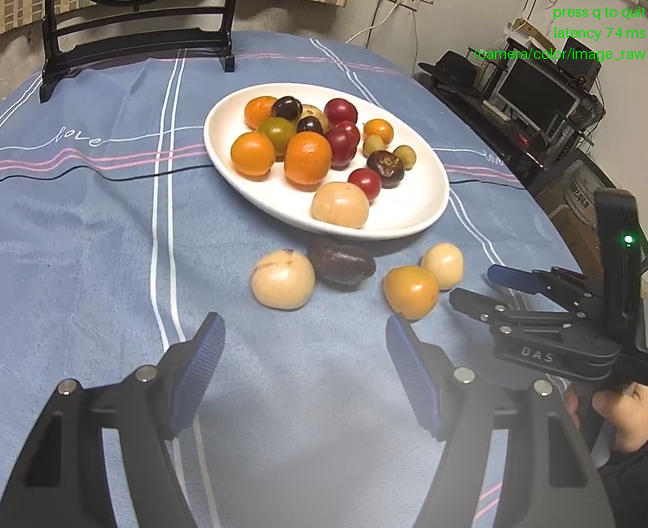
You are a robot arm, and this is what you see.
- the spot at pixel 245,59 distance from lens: 42.2 cm
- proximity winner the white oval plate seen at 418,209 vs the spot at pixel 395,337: The spot at pixel 395,337
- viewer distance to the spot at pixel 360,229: 24.4 cm
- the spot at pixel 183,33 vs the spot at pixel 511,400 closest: The spot at pixel 511,400
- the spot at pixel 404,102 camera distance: 44.3 cm
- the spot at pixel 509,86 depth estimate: 110.1 cm
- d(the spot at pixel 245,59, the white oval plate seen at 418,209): 41.8 cm
